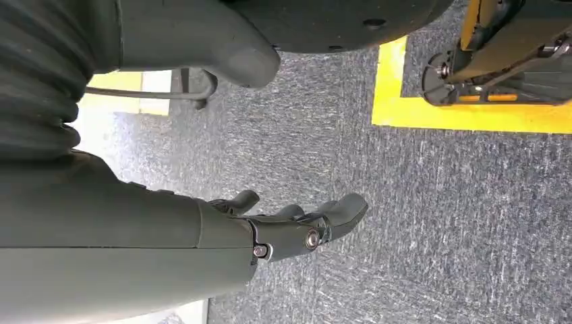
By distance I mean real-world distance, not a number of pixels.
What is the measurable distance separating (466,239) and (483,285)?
6.9 cm

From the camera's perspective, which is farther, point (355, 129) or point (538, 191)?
point (355, 129)

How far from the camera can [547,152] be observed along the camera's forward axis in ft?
1.302

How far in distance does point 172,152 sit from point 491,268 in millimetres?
1095

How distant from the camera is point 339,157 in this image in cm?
63.5

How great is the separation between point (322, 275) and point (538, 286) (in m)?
0.377

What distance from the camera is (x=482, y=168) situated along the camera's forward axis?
0.451m

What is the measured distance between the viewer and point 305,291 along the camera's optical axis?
68.1 centimetres

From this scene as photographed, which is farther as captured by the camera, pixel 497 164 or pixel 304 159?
pixel 304 159

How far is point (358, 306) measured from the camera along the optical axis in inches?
23.02

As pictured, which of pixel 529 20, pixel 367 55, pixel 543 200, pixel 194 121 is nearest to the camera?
pixel 529 20

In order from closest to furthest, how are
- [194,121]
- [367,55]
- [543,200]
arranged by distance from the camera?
[543,200] → [367,55] → [194,121]

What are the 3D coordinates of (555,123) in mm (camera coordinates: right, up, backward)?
(362, 55, -389)

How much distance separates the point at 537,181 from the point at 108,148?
1.996 metres

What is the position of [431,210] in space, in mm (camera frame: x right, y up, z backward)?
(250, -80, -502)

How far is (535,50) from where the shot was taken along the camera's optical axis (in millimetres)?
259

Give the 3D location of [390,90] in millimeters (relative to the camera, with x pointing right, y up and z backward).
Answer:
(198, 139, -553)

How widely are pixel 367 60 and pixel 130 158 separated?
136.4cm

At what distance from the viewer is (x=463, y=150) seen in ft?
1.540

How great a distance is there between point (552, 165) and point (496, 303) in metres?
0.214

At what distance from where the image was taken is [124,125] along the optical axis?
1.569 m

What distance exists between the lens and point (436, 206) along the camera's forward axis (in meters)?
0.497
